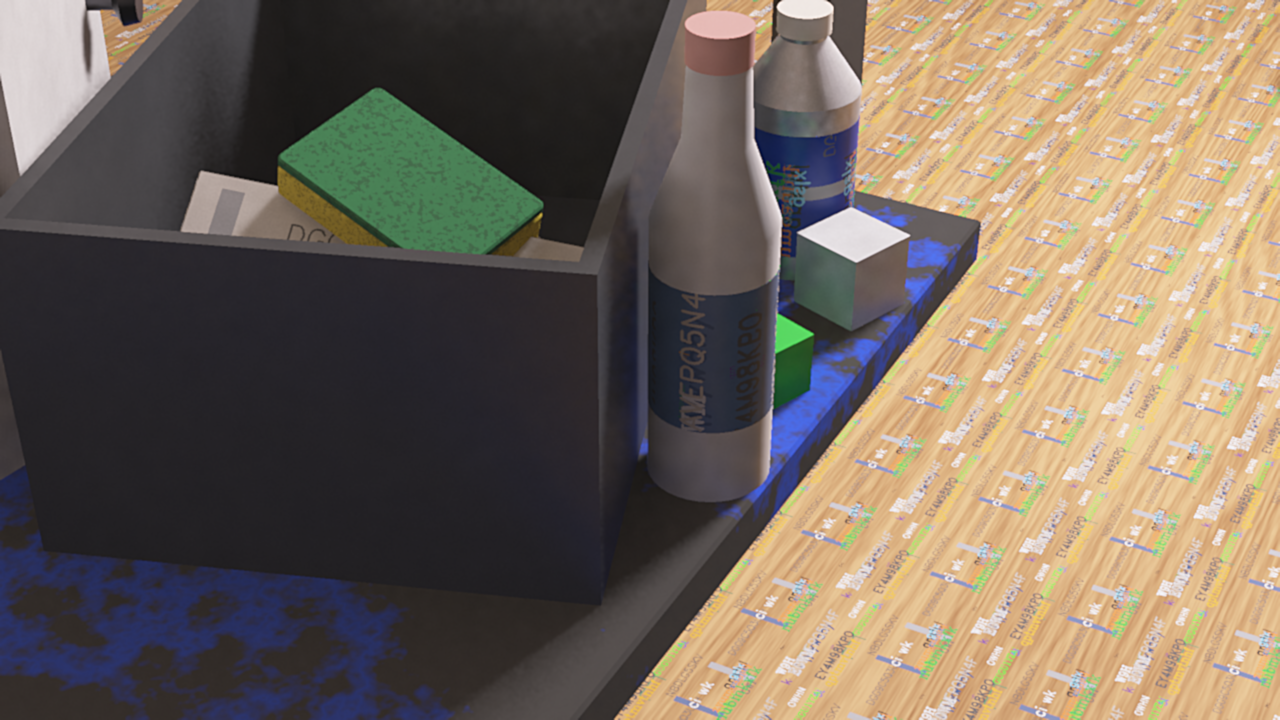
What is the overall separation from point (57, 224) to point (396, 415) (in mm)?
160

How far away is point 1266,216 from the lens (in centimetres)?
286.2

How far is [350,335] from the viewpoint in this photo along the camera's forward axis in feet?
2.557

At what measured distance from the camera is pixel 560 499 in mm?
810

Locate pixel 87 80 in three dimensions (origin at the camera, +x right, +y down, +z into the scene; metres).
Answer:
(-0.297, -0.150, 1.016)

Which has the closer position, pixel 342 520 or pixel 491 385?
pixel 491 385

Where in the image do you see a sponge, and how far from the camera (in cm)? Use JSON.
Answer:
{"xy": [404, 184], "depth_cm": 88.2}

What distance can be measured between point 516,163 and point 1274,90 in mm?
2421

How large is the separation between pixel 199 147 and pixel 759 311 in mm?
335

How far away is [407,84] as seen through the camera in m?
1.130

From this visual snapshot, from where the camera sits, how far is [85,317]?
2.606 feet

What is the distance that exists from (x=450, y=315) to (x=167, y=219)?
0.859 feet

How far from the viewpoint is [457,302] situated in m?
0.763

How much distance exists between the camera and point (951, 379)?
2.483 meters

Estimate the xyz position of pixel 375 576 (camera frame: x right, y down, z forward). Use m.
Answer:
(-0.119, 0.097, 0.849)

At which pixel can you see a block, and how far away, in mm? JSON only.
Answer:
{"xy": [851, 268], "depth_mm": 1014}

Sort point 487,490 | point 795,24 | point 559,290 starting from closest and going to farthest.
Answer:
point 559,290
point 487,490
point 795,24

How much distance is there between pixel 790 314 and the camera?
104.7 centimetres

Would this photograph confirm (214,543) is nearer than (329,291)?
No
